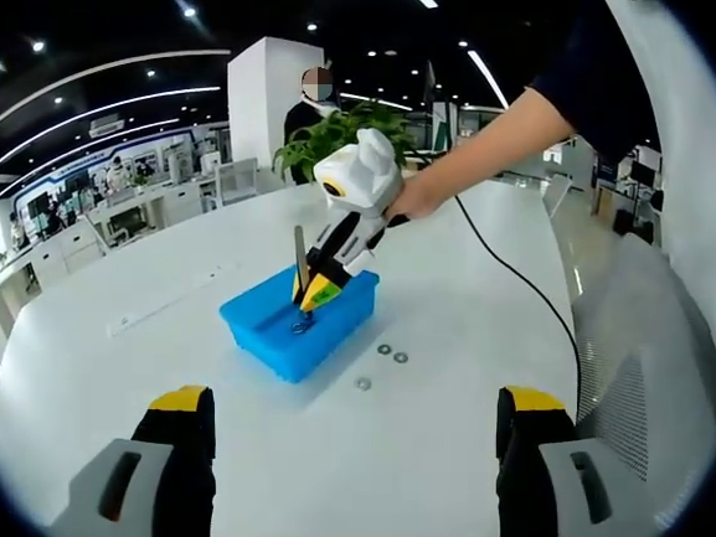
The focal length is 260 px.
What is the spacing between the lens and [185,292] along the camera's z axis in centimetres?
39.4

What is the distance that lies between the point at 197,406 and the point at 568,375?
0.338m

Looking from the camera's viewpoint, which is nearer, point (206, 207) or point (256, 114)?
point (206, 207)

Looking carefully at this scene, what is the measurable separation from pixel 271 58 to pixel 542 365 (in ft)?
11.732

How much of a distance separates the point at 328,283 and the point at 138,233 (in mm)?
3407

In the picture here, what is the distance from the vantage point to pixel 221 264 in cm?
48.8

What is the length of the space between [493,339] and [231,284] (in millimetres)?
410

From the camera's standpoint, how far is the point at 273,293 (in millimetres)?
330

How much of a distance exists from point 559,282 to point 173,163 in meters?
3.552

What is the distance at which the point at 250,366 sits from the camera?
25.7 centimetres

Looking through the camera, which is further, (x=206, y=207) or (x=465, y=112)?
(x=465, y=112)

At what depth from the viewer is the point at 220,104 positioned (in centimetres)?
423.9

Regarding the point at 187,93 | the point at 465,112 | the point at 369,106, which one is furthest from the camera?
the point at 465,112

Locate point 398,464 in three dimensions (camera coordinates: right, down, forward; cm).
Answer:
(3.3, 15.2, 16.0)

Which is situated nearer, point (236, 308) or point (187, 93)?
point (236, 308)

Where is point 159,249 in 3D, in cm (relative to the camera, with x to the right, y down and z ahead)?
(-57.3, -5.8, 59.8)

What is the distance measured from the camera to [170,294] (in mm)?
385

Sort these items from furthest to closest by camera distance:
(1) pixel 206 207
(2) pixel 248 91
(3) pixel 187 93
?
(3) pixel 187 93 → (2) pixel 248 91 → (1) pixel 206 207

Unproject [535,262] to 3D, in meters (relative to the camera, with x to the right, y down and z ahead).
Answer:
(0.370, -0.015, 0.456)

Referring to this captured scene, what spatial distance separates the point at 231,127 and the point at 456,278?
3.852 metres

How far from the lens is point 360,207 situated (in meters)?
0.261

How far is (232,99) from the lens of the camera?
110.14 inches

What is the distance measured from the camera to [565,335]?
26.5 cm
